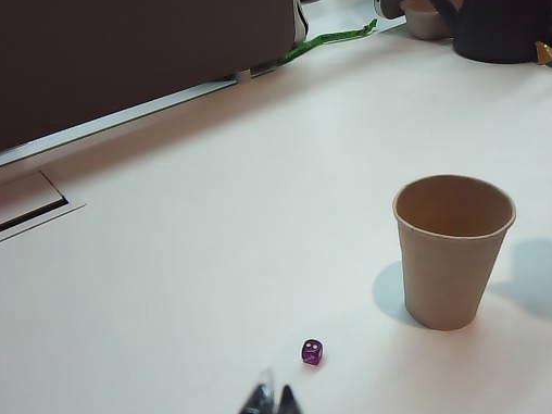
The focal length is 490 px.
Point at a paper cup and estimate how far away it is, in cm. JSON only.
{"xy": [452, 251], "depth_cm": 29.7}
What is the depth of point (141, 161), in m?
0.58
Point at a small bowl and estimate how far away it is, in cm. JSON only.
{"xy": [430, 16], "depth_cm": 84.6}
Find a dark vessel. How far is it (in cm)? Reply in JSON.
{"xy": [501, 1], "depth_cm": 73.3}
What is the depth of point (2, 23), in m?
0.51
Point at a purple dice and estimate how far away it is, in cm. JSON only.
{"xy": [311, 353], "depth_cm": 33.2}
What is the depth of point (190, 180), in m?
0.54
